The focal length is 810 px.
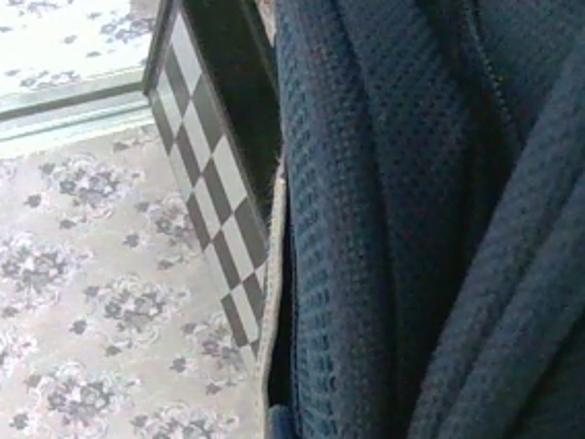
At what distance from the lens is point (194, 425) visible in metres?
0.668

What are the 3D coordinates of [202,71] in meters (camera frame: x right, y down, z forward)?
(-0.052, -0.088, 0.498)

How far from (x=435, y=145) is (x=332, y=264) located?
1.5cm

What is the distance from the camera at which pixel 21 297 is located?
0.674 metres

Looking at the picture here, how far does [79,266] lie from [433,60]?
0.645 metres

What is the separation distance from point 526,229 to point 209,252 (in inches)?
22.06

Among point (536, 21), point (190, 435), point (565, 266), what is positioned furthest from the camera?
point (190, 435)

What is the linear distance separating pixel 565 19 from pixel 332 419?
44 millimetres

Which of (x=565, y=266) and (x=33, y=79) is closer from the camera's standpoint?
(x=565, y=266)

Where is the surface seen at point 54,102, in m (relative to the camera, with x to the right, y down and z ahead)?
(-0.199, -0.098, 0.714)

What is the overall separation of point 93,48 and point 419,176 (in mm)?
643

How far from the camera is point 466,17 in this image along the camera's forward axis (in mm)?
86

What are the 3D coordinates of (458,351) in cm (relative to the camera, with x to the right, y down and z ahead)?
(1.4, 1.1, 6.5)

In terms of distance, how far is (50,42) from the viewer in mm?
651

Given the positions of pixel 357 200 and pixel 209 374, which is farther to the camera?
pixel 209 374

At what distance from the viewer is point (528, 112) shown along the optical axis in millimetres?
79

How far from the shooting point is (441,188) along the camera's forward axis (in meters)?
0.077

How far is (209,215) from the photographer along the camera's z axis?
58.1 centimetres

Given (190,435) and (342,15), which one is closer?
(342,15)

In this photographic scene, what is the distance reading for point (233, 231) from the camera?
0.533m

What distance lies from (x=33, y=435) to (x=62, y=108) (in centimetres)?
27.4

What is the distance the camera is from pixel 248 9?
496 millimetres

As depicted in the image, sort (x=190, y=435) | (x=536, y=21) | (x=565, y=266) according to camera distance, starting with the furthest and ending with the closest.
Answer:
(x=190, y=435)
(x=536, y=21)
(x=565, y=266)
